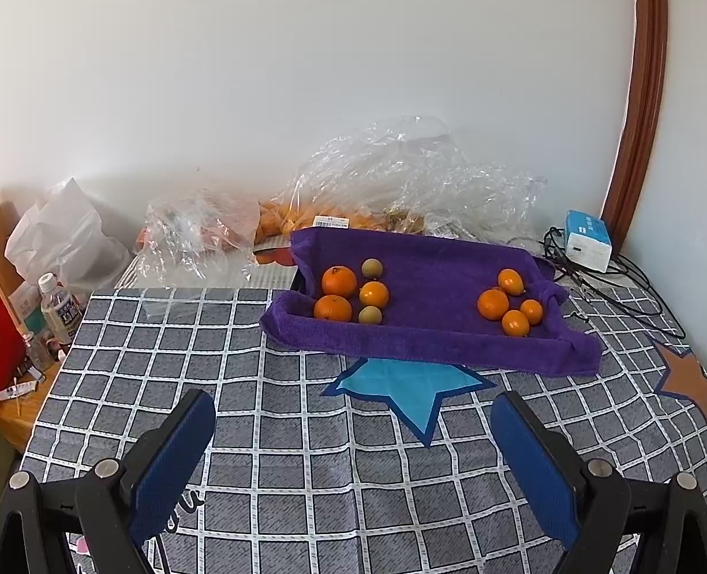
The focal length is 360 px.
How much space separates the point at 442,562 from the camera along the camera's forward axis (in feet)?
0.637

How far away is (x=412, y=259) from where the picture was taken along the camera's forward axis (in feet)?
1.677

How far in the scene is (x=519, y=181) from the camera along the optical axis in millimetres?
514

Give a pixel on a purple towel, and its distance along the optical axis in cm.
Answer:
(440,269), 50.0 cm

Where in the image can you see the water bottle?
(59,307)

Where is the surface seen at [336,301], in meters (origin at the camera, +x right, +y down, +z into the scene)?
(-0.018, 0.016, 0.385)

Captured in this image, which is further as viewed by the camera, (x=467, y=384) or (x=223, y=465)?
(x=467, y=384)

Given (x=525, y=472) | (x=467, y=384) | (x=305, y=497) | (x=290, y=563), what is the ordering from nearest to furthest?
(x=525, y=472)
(x=290, y=563)
(x=305, y=497)
(x=467, y=384)

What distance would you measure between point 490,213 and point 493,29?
1.120 ft

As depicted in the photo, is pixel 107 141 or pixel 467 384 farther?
pixel 107 141

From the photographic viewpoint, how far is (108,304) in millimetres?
380

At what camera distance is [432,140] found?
0.564 m

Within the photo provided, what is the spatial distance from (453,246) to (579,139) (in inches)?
15.83

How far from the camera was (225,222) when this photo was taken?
0.473m

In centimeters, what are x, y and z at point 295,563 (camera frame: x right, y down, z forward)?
(-4.1, 19.5, 19.3)

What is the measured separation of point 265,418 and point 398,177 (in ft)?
1.426

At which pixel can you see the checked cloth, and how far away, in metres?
[302,471], 0.255 metres

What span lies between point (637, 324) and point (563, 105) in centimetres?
42.7

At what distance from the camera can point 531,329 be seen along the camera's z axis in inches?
15.83

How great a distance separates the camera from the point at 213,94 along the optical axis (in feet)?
1.656
